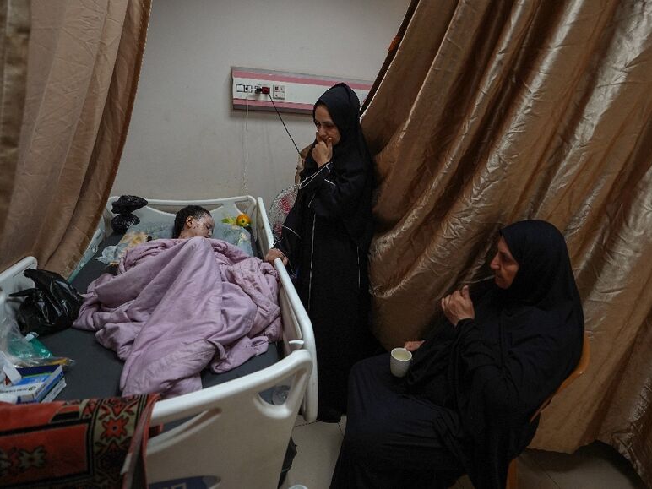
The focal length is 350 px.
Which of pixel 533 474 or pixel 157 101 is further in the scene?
pixel 157 101

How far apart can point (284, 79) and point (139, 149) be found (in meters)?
1.08

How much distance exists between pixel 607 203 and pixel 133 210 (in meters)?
2.52

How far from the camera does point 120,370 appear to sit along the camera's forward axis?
120 cm

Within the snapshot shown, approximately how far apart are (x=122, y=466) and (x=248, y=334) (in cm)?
65

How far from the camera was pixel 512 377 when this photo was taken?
1.06m

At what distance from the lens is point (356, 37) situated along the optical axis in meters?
2.40

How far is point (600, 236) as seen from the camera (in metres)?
1.27

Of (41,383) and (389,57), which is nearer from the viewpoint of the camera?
(41,383)

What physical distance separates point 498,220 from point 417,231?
1.07 feet

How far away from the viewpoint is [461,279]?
4.73ft

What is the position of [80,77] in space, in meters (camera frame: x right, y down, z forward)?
(-0.84, -0.57, 1.18)

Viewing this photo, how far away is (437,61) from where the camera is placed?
126cm

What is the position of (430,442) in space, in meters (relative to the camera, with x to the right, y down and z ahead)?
(0.35, 0.66, 1.16)

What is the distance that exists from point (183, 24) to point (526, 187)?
2160 millimetres

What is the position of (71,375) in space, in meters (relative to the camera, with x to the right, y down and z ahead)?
(-0.85, 0.44, 1.16)

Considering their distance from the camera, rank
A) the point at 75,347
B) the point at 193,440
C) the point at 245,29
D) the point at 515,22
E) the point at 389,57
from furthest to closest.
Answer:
the point at 245,29, the point at 389,57, the point at 75,347, the point at 515,22, the point at 193,440

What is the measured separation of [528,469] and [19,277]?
91.9 inches

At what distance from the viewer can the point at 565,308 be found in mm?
1138

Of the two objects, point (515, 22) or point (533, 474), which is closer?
point (515, 22)

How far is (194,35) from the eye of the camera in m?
2.17

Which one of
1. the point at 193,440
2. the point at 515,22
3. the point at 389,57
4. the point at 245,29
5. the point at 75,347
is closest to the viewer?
the point at 193,440

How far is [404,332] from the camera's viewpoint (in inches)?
63.9
